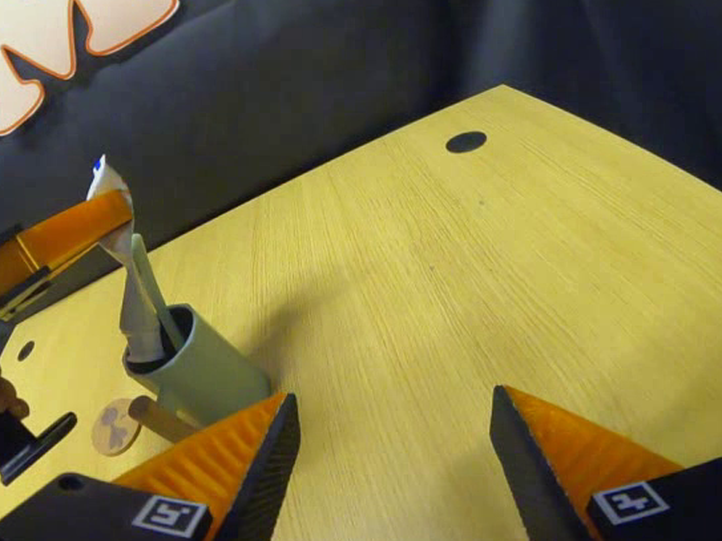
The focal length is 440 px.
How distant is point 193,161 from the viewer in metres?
0.613

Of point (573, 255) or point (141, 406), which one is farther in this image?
point (573, 255)

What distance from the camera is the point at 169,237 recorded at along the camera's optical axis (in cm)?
68.2

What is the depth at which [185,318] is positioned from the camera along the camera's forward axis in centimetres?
31.1

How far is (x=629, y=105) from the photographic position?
2.033ft

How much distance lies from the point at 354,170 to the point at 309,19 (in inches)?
10.65

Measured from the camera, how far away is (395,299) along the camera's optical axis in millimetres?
366

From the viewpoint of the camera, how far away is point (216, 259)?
1.825 feet

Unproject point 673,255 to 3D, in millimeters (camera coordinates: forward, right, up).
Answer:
(261, 236, 5)

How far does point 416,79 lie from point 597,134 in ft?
1.069

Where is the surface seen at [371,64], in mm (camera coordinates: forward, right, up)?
(583, 13, 356)

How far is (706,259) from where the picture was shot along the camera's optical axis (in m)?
0.242

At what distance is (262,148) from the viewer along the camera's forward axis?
0.629 metres

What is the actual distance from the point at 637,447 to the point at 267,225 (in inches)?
21.05

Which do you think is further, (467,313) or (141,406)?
(467,313)

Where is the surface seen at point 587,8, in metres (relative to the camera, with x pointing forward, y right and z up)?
(0.538, 0.398, 0.514)

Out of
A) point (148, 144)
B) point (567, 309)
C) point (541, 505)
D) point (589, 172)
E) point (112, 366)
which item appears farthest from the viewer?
point (148, 144)

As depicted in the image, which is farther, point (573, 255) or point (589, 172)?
point (589, 172)

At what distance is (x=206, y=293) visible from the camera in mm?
500

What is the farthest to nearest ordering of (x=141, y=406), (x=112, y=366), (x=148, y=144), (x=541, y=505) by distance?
(x=148, y=144)
(x=112, y=366)
(x=141, y=406)
(x=541, y=505)

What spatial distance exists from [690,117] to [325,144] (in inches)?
25.21

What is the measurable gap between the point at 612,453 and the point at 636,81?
2.536 feet

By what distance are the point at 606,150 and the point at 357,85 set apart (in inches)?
15.47
